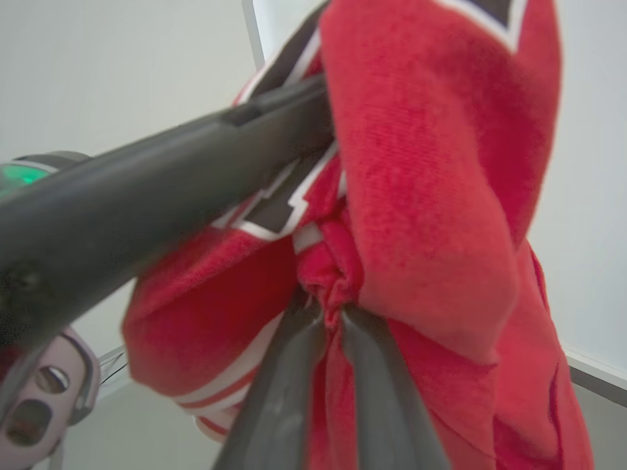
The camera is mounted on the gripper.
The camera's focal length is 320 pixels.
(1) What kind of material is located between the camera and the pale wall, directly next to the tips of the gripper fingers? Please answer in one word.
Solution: Fabric
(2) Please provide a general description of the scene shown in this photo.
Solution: A piece of red fabric with black and white trim is bunched up in front of the camera, with dark gripper fingers at its lower edge. A dark bar extends from the left toward the fabric, and part of a device with a green area is visible at the left edge. The background consists of plain, pale walls and a grey floor.
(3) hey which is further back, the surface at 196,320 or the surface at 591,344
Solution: The surface at 591,344 is more distant.
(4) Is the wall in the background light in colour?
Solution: Yes, the wall in the background is light in colour.
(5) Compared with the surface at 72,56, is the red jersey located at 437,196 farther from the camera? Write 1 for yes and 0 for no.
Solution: 0
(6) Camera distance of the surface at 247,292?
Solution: Roughly 90mm.
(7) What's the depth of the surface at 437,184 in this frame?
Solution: Maybe 68mm.
